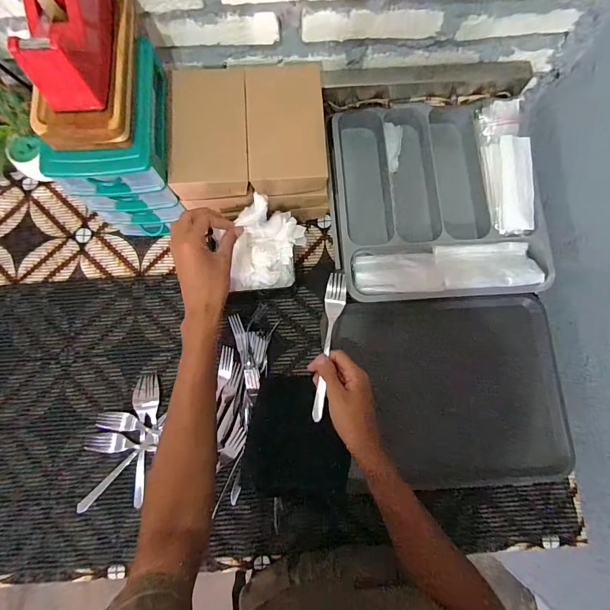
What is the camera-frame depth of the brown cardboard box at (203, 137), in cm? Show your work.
Opposite edges: (201, 69), (201, 206)
Real size parallel to the image plane: about 19.8 cm
Size in pixels = 206 - 69 = 137 px
Focal length: about 370 px
Depth = focal length * real size / size in pixels = 370 * 19.8 / 137 = 53.5 cm
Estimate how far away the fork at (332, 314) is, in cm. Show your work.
Opposite edges: (336, 270), (319, 422)
Real size parallel to the image plane: about 20.2 cm
Size in pixels = sqrt((336 - 319)^2 + (422 - 270)^2) = 153 px
Depth = focal length * real size / size in pixels = 370 * 20.2 / 153 = 48.8 cm
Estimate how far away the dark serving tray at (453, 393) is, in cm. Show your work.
Opposite edges: (332, 347), (552, 347)
Real size parallel to the image plane: about 35.0 cm
Size in pixels = 552 - 332 = 220 px
Depth = focal length * real size / size in pixels = 370 * 35.0 / 220 = 58.9 cm
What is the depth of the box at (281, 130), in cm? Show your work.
Opposite edges: (282, 65), (289, 195)
Real size parallel to the image plane: about 18.8 cm
Size in pixels = sqrt((289 - 282)^2 + (195 - 65)^2) = 130 px
Depth = focal length * real size / size in pixels = 370 * 18.8 / 130 = 53.5 cm
